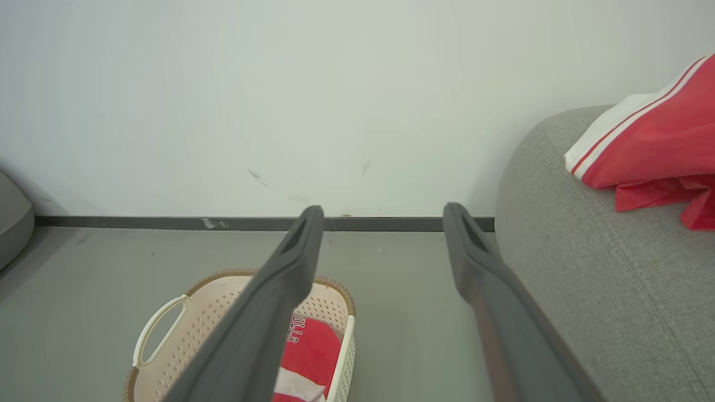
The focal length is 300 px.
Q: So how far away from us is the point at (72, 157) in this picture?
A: Around 746 millimetres.
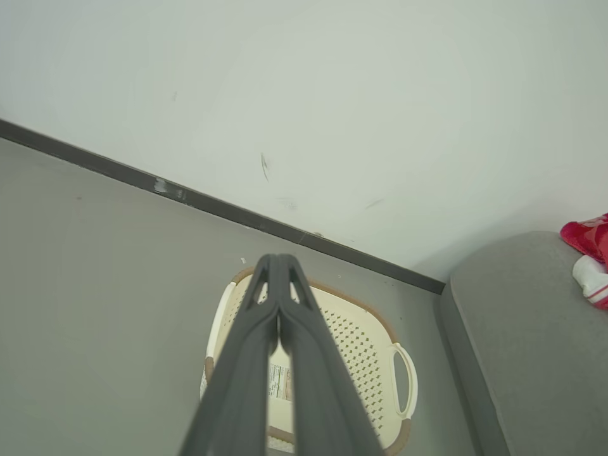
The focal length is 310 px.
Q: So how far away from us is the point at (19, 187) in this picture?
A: Around 548 millimetres.
